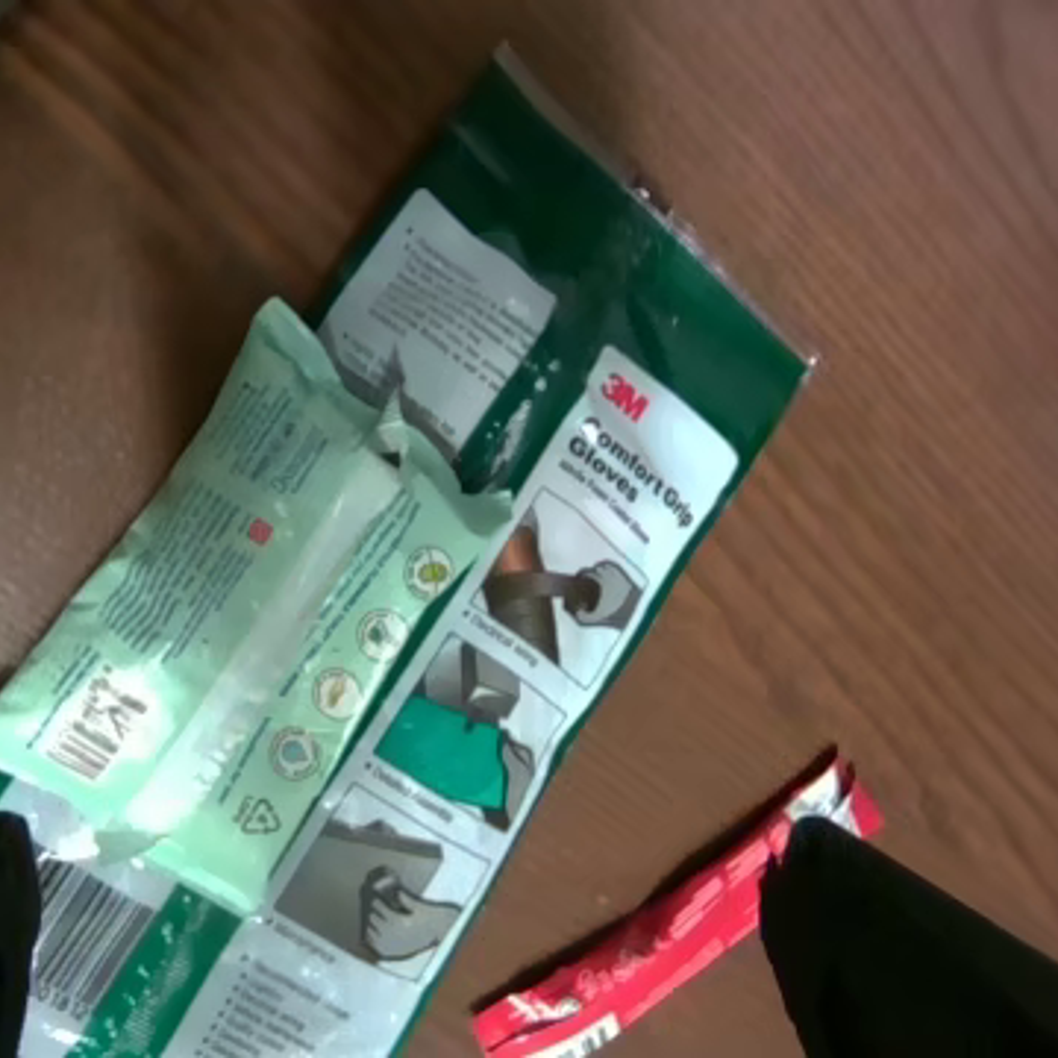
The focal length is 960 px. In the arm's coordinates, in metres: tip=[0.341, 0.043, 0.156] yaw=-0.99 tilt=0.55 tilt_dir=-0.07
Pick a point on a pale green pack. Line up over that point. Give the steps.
Pale green pack: at (171, 715)
Going straight down, the gripper lands at: (194, 659)
Error right in the image ≈ -0.005 m
Error up in the image ≈ -0.013 m
Image right, in the arm's axes = (cos(yaw), sin(yaw)) = (cos(-0.99), sin(-0.99)) = (0.549, -0.836)
Image up, in the arm's axes = (-sin(yaw), cos(yaw)) = (0.836, 0.549)
Move = error right * image right + error up * image up = -0.005 * (0.549, -0.836) + (-0.013) * (0.836, 0.549) = (-0.014, -0.003) m
Target = tip + move = (0.341, 0.043) + (-0.014, -0.003) = (0.327, 0.040) m
Length of the move = sqrt((-0.014)^2 + (-0.003)^2) = 0.014 m
Lined up already (within 0.02 m)? 0.014 < 0.02, so yes
